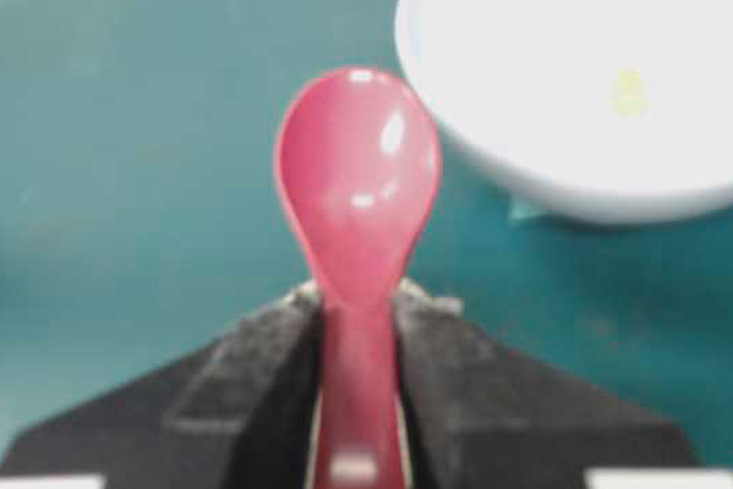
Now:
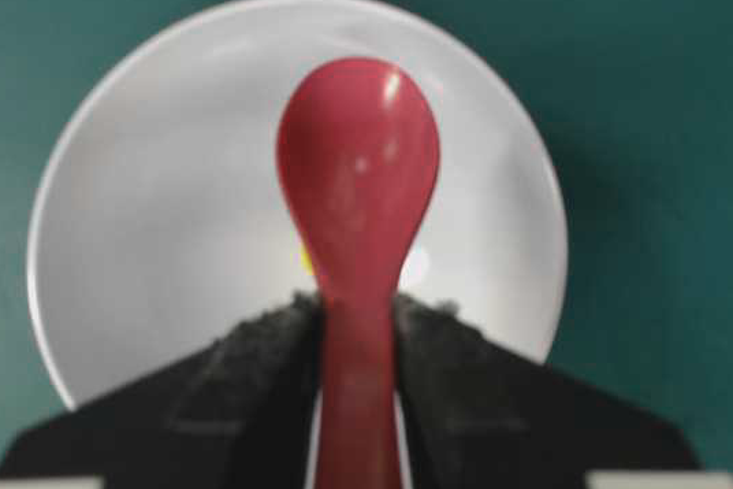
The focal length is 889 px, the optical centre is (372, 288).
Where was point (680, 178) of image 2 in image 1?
out of view
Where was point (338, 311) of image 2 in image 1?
moved
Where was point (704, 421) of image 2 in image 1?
out of view
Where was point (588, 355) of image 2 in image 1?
out of view
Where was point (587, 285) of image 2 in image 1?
out of view
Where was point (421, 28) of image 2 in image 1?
out of view
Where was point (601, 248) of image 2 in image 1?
out of view
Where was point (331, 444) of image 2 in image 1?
moved
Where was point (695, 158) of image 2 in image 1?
out of view
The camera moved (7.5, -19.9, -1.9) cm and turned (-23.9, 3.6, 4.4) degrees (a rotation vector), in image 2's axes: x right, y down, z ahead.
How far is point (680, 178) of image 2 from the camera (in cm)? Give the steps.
Match in image 1: out of view, so can't triangulate
Depth ≈ 33.1 cm
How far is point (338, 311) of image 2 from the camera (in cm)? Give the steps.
Match in image 1: it moved, so can't triangulate
Depth ≈ 16.5 cm
